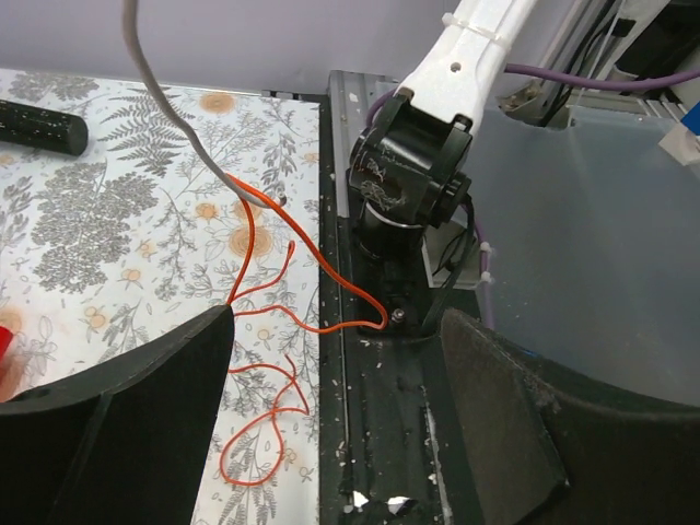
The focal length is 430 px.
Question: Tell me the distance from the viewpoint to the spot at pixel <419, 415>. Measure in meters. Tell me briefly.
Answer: The depth at the spot at pixel <419, 415> is 0.332 m.

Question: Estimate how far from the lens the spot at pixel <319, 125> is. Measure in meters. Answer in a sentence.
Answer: From where the picture was taken, the spot at pixel <319, 125> is about 0.523 m away.

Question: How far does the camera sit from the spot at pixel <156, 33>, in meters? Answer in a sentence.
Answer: The distance from the camera to the spot at pixel <156, 33> is 0.511 m.

